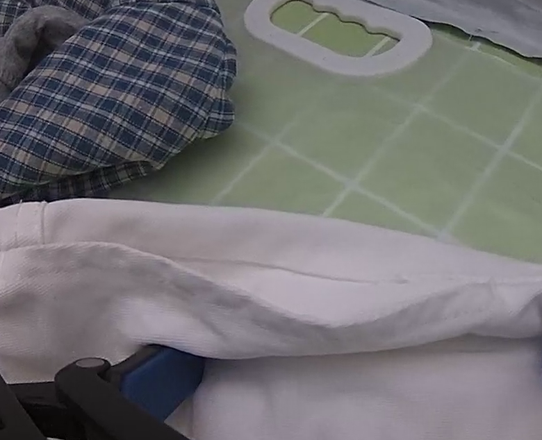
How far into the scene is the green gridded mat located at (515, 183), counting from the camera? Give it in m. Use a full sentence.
From the viewpoint of this photo, the green gridded mat located at (515, 183) is 0.171 m away.
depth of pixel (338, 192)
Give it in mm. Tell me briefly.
Along the camera's viewing axis, pixel (338, 192) is 182 mm out.
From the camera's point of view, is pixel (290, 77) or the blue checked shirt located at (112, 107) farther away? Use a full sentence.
For the blue checked shirt located at (112, 107) versus pixel (290, 77), the deeper object is pixel (290, 77).
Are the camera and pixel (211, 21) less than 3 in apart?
no
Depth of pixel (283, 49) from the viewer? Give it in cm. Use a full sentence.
From where the picture was taken, pixel (283, 49) is about 22.8 cm away.
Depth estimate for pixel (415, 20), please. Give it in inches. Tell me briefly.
The camera sees pixel (415, 20) at a depth of 8.8 in.
